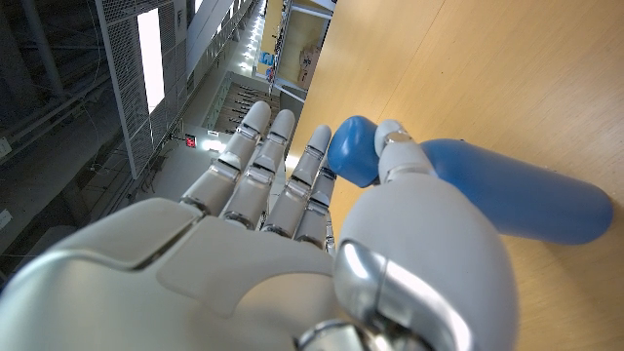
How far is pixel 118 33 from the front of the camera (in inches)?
86.32

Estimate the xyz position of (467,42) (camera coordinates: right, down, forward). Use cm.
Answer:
(29.0, -23.2, 39.2)

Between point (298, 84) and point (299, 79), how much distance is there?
92 mm

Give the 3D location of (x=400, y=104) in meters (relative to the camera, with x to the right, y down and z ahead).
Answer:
(0.236, -0.179, 0.552)

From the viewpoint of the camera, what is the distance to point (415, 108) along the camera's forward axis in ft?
1.626

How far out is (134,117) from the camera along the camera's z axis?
281.9 cm

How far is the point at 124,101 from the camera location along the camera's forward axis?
2527 millimetres

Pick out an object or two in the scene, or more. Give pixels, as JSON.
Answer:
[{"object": "blue cap", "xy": [353, 149]}]

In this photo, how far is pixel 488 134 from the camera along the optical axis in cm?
33.1

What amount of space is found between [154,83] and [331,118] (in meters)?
3.204

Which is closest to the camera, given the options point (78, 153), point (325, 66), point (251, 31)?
point (325, 66)

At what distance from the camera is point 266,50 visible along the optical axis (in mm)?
4078

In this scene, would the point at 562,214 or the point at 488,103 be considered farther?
the point at 488,103

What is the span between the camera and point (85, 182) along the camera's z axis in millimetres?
4214

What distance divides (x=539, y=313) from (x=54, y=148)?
4.272 metres

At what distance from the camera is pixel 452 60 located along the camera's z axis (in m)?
0.417

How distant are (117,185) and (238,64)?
407.0 centimetres

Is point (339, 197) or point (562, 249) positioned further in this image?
point (339, 197)
